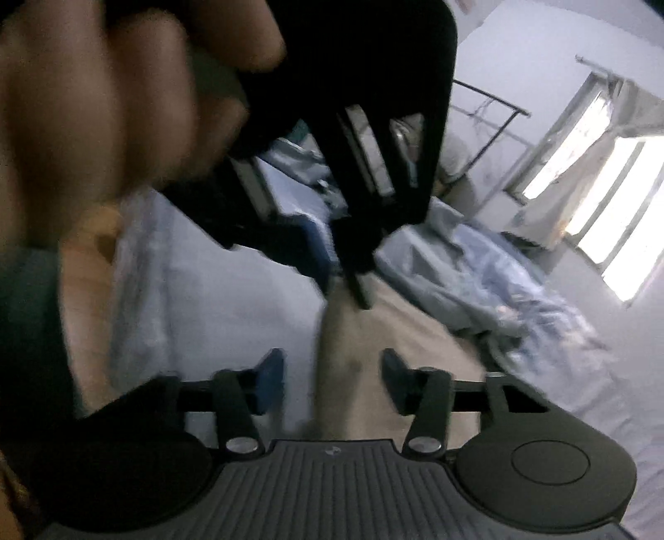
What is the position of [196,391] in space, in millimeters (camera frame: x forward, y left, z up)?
(79, 39, -32)

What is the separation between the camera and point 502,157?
1459mm

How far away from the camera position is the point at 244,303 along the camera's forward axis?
192 mm

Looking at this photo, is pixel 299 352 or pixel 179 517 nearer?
pixel 179 517

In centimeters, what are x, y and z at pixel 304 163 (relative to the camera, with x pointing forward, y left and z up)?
(55.1, 5.1, 21.9)

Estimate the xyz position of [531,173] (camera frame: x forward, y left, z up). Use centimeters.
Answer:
(138.4, -110.4, 59.2)

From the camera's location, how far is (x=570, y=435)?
0.158ft

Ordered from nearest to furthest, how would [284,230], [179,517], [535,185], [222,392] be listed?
[179,517], [222,392], [284,230], [535,185]

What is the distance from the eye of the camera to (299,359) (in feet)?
0.60

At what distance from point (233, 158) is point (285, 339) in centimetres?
12.2

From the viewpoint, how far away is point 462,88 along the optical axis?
1.68m

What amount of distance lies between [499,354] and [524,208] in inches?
44.59

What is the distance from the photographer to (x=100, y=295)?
0.59m

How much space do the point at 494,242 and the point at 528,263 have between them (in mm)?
188

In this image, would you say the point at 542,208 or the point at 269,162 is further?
the point at 542,208

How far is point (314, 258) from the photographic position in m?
0.13

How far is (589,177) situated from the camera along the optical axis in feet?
3.39

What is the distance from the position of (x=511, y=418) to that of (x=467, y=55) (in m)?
2.57

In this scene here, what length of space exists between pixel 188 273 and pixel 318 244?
0.338 feet

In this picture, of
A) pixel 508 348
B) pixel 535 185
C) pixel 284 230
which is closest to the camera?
pixel 284 230

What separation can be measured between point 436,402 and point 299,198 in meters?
0.42

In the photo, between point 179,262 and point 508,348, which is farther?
point 508,348

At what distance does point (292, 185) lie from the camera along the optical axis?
19.42 inches
